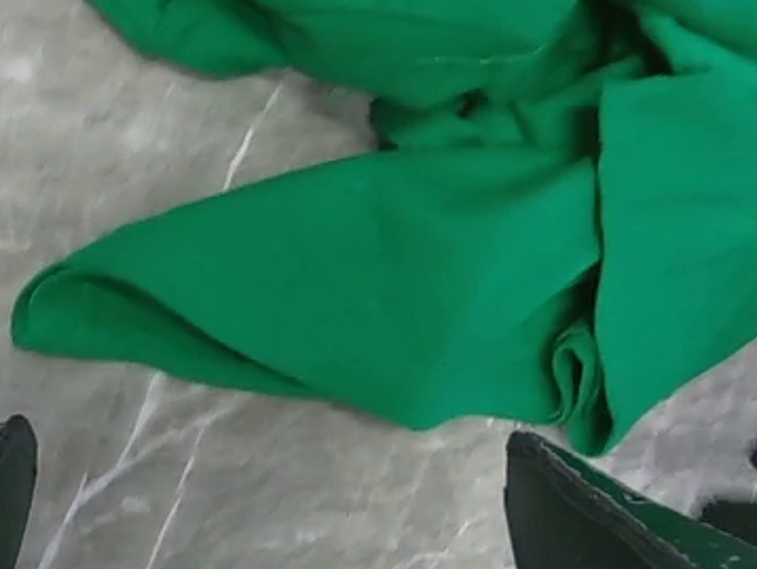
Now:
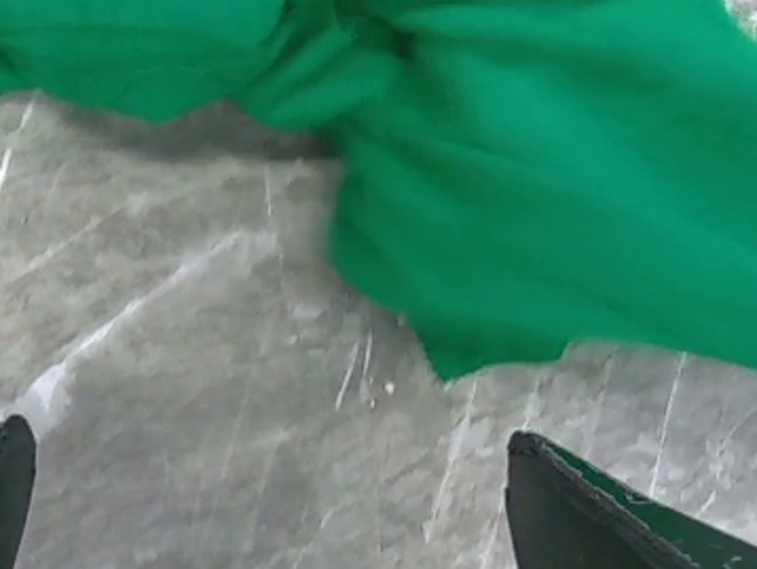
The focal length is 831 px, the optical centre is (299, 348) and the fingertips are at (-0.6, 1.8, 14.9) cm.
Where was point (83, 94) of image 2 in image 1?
[356, 76]
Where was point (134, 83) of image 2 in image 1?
[411, 71]
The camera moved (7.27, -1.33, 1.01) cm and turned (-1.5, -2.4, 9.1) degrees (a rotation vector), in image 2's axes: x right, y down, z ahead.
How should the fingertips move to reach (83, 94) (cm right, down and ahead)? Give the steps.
In image 1: (356, 76)
Lens distortion: small
Corrected for the turn = (356, 76) rotated by (1.5, 2.4, -9.1) degrees = (346, 43)
Disparity in x = 346 - 83 = 263 px
Pixels from centre = 346 - 299 = 47 px
Depth = (focal length * move right - pixels from centre * move ahead) / disparity = (831 * 7.27 - 47 * 1.01) / 263 = (6041.37 - 47.47) / 263 = 5993.9 / 263 = 22.8 cm
Right of the camera = (x - centre x) * depth / focal length = (83 - 299) * 22.8 / 831 = -5.9 cm
Down from the camera = (y - centre y) * depth / focal length = (94 - 348) * 22.8 / 831 = -7.0 cm
Offset = (right, down, depth) - fingertips = (-5.9, -7.0, 22.8) - (-0.6, 1.8, 14.9) = (-5.3, -8.8, 7.9) cm
Would closing now pinch that exact spot? no
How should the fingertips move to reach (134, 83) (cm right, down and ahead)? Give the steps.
In image 1: (411, 71)
Lens distortion: small
Corrected for the turn = (411, 71) rotated by (1.5, 2.4, -9.1) degrees = (400, 28)
Disparity in x = 400 - 134 = 266 px
Pixels from centre = 400 - 299 = 101 px
Depth = (focal length * move right - pixels from centre * move ahead) / disparity = (831 * 7.27 - 101 * 1.01) / 266 = (6041.37 - 102.01) / 266 = 5939.36 / 266 = 22.3 cm
Right of the camera = (x - centre x) * depth / focal length = (134 - 299) * 22.3 / 831 = -4.4 cm
Down from the camera = (y - centre y) * depth / focal length = (83 - 348) * 22.3 / 831 = -7.1 cm
Offset = (right, down, depth) - fingertips = (-4.4, -7.1, 22.3) - (-0.6, 1.8, 14.9) = (-3.8, -8.9, 7.4) cm
Would closing now pinch that exact spot? no
